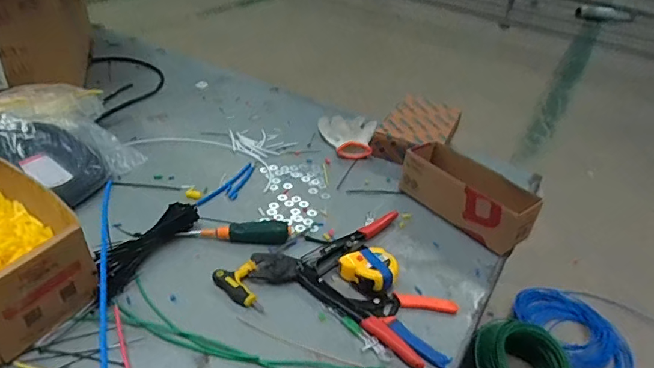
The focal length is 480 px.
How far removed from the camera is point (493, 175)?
83.0 cm

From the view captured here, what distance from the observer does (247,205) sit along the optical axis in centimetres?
82.9

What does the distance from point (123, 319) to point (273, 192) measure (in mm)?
352

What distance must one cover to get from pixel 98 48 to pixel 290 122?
68.0 cm

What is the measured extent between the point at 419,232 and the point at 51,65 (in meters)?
0.867

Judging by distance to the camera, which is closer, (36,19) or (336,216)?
(336,216)

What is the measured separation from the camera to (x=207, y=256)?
713mm

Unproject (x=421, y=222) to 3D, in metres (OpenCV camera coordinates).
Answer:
(0.164, 0.067, 0.836)

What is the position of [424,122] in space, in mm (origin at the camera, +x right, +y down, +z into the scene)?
(216, -136, 1063)

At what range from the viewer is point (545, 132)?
247.7cm

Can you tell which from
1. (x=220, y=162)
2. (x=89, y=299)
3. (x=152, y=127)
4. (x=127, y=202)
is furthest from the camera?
(x=152, y=127)

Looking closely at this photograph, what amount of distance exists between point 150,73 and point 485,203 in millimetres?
934

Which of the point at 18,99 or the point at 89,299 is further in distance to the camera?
the point at 18,99

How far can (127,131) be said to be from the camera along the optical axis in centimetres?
101.2

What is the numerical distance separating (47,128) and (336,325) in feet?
1.937

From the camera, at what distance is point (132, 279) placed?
0.655 m

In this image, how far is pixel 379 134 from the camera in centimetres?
99.3

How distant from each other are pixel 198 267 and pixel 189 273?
0.059 ft

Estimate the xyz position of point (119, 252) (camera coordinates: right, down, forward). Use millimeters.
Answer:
(-283, 94, 655)

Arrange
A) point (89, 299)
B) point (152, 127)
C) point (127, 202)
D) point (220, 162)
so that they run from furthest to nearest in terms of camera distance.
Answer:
1. point (152, 127)
2. point (220, 162)
3. point (127, 202)
4. point (89, 299)

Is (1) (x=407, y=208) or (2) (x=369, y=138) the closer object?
(1) (x=407, y=208)

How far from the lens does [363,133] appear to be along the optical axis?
1040mm

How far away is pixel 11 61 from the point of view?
102.4cm
